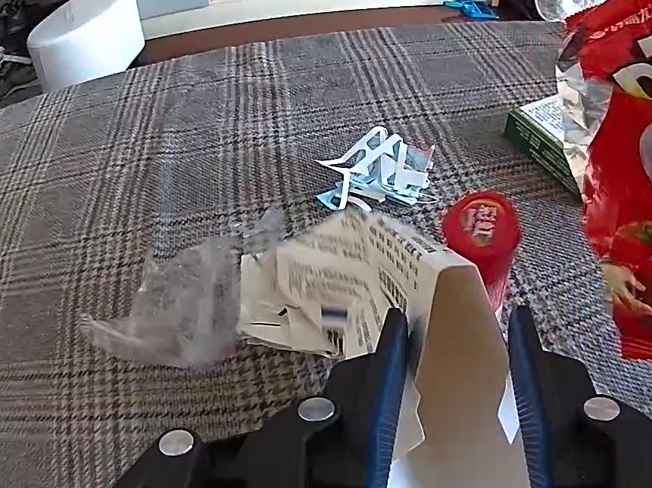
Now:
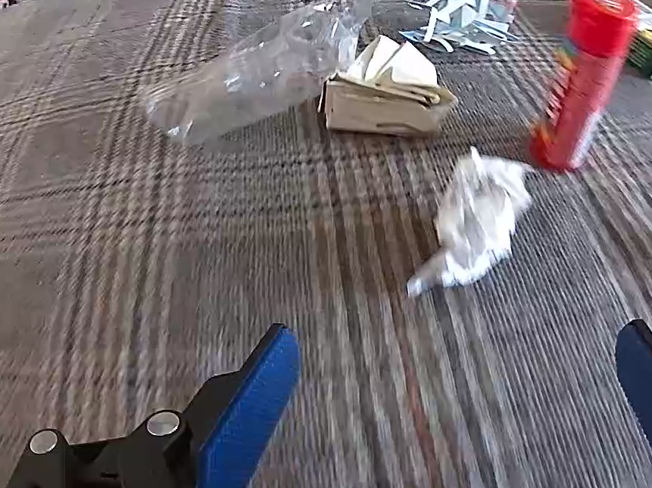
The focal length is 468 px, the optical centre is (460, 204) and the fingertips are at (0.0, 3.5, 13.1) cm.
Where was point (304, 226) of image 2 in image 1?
[238, 429]
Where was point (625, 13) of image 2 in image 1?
[499, 245]
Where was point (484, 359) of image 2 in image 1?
out of view
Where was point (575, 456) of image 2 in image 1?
out of view
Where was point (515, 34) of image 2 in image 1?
[442, 170]
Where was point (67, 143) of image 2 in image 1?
[32, 321]
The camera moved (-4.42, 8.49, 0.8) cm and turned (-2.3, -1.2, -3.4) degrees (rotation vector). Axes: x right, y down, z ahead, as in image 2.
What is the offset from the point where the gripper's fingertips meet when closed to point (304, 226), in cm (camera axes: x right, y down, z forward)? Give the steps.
Match in image 1: (238, 429)
Lens distortion: too large to triangulate
Depth by eye: about 18.5 cm
Right of the camera: about -6.4 cm
Down from the camera: about 0.9 cm
Offset = (right, down, depth) - fingertips = (-6.4, 0.9, 18.5) - (0.0, 3.5, 13.1) = (-6.4, -2.6, 5.4) cm
Between the fingers? no
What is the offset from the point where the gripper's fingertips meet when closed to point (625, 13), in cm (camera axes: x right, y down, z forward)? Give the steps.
Match in image 1: (499, 245)
Lens distortion: too large to triangulate
Depth by eye: about 16.9 cm
Right of the camera: about 6.7 cm
Down from the camera: about -7.7 cm
Offset = (right, down, depth) - fingertips = (6.7, -7.7, 16.9) - (0.0, 3.5, 13.1) = (6.7, -11.2, 3.8) cm
Between the fingers? no
